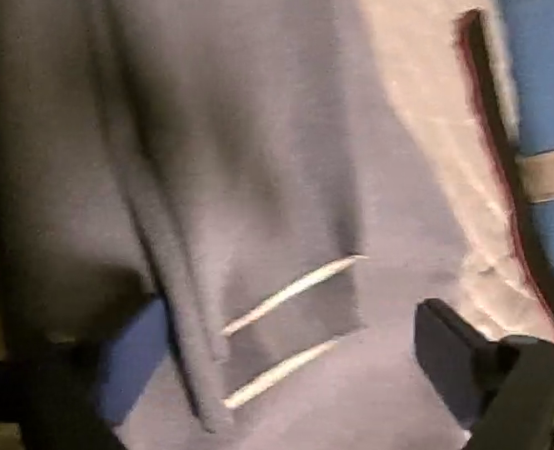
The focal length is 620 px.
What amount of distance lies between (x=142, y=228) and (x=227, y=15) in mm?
81

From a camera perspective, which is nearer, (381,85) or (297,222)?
(297,222)

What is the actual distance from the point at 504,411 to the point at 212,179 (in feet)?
0.402

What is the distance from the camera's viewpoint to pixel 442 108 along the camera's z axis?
0.419m

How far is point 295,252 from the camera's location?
21.1 cm

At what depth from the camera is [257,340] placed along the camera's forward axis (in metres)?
0.196

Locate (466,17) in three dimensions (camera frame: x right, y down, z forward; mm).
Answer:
(155, -167, 470)

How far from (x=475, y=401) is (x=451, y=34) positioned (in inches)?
16.13

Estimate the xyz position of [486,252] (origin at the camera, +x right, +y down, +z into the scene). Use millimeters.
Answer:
(155, 23, 443)

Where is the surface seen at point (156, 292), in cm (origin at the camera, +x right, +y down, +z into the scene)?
(-3.3, 1.9, 16.8)

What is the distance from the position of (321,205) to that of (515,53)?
405 mm

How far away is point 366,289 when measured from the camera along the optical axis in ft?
0.813

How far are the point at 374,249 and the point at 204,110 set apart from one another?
108mm

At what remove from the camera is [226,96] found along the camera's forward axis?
0.193 m

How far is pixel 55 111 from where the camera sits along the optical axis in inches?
5.85

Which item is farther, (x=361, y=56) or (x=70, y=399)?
(x=361, y=56)

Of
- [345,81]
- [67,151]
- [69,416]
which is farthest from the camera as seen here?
[345,81]

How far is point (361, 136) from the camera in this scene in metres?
0.258

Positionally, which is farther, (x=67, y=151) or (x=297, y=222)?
(x=297, y=222)

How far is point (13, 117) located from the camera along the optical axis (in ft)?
0.466

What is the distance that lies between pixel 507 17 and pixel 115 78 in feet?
1.596

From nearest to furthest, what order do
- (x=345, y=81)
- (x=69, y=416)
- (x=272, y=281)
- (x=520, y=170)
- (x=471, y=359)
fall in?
1. (x=69, y=416)
2. (x=471, y=359)
3. (x=272, y=281)
4. (x=345, y=81)
5. (x=520, y=170)

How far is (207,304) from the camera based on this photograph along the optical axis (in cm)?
17.6
